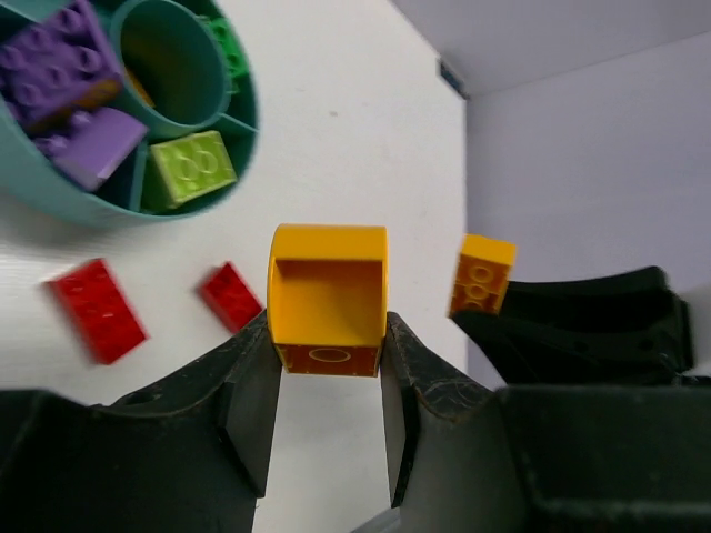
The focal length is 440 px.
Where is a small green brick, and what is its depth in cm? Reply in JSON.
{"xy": [191, 167], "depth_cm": 24.7}
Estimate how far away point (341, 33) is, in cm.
52.1
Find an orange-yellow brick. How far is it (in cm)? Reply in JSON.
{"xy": [487, 260], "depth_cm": 25.7}
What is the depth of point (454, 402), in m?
0.07
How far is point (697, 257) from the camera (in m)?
0.65
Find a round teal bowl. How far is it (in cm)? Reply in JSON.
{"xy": [163, 39], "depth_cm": 23.4}
